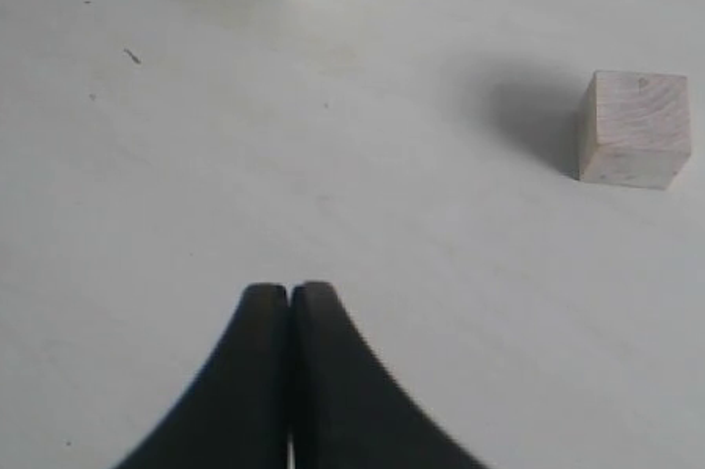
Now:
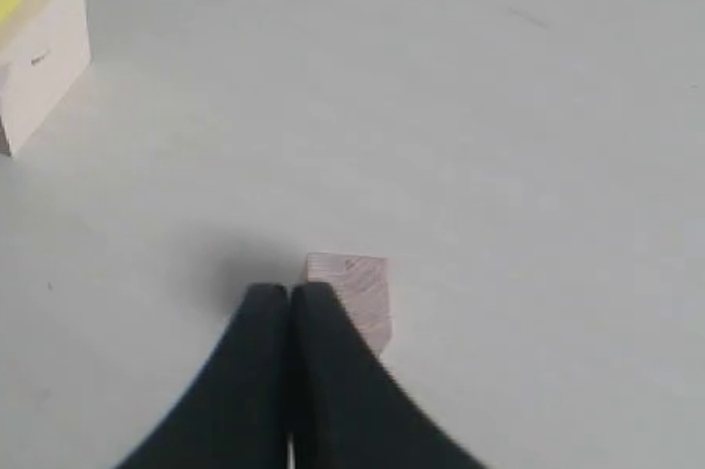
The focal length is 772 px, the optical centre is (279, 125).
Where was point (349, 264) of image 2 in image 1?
[643, 82]
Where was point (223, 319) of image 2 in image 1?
[498, 141]
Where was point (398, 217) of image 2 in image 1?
[696, 41]
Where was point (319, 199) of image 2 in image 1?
[602, 25]
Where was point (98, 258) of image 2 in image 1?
[370, 82]
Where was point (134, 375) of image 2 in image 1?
[410, 189]
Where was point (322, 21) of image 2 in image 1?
out of view
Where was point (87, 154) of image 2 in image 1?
out of view
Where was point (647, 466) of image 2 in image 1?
out of view
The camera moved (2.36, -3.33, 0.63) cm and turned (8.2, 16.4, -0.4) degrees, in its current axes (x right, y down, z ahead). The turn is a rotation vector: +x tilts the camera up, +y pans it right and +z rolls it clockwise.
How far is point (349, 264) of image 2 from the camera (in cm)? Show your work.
In image 1: (643, 82)
Lens distortion: small
With the camera's turn undone = (643, 82) rotated by (-8.2, -16.4, 0.4) degrees = (399, 194)
Disparity in y = 194 - 264 = -70 px
Pixels from centre = 194 - 125 = 69 px
Depth = (focal length * move down - pixels from centre * move ahead) / disparity = (772 * (-3.33) - 69 * 0.63) / (-70) = (-2570.76 - 43.47) / (-70) = -2614.23 / (-70) = 37.3 cm
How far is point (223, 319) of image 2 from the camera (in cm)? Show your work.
In image 1: (498, 141)
Lens distortion: small
With the camera's turn undone = (498, 141) rotated by (-8.2, -16.4, 0.4) degrees = (272, 251)
Disparity in y = 251 - 319 = -68 px
Pixels from centre = 251 - 125 = 126 px
Depth = (focal length * move down - pixels from centre * move ahead) / disparity = (772 * (-3.33) - 126 * 0.63) / (-68) = (-2570.76 - 79.38) / (-68) = -2650.14 / (-68) = 39.0 cm
